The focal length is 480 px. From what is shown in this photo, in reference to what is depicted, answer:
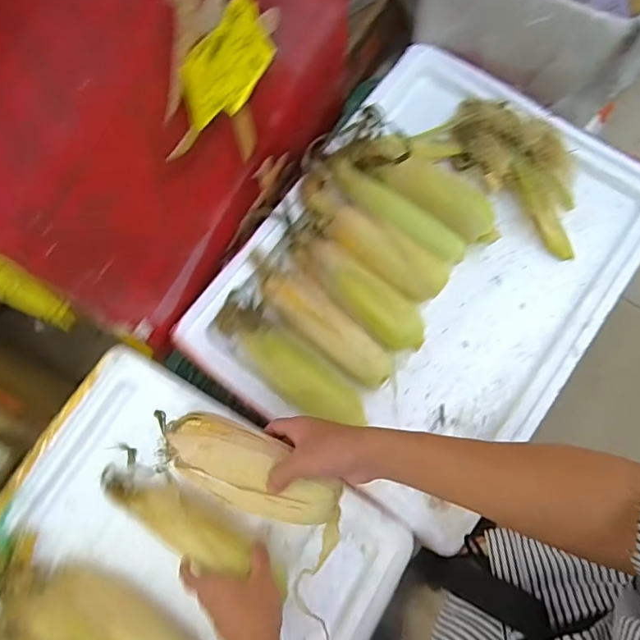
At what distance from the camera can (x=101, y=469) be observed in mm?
600

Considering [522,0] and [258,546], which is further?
[522,0]

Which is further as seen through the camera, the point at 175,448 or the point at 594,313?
the point at 594,313

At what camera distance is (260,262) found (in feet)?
2.171

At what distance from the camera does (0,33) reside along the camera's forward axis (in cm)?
25.5

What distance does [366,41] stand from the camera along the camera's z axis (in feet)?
2.730

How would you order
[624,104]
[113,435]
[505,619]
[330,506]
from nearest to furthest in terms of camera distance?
[505,619], [330,506], [113,435], [624,104]

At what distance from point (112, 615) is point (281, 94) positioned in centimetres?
68.1

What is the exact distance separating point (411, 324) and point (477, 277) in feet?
0.466

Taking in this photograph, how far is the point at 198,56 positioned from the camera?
0.406 metres

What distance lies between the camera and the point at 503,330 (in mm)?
660

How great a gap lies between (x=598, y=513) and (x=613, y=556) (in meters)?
0.030

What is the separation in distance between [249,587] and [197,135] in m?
0.455

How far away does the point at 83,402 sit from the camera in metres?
0.594

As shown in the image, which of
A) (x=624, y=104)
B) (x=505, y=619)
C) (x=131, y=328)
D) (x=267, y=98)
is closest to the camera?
(x=505, y=619)

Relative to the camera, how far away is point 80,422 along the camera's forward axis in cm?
59.0

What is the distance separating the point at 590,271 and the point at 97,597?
0.733 metres

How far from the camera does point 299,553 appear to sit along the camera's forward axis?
584 mm

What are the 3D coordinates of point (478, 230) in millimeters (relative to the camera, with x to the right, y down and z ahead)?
(218, -122, 665)

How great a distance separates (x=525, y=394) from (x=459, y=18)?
528mm

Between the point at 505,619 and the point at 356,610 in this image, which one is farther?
the point at 356,610

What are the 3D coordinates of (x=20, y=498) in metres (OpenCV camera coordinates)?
(-0.354, 0.211, 0.568)

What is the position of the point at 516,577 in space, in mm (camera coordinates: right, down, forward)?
(179, 234, 441)
